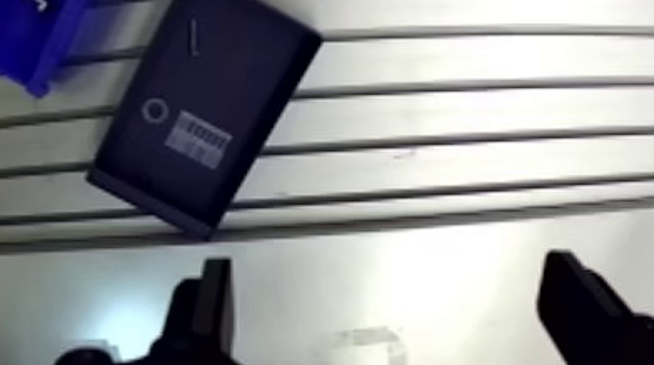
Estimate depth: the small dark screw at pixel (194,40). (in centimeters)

52.9 cm.

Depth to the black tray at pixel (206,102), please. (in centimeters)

54.9 cm.

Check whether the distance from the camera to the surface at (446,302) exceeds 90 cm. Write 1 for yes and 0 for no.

0

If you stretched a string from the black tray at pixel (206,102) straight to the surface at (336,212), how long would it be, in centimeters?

15.9 cm.

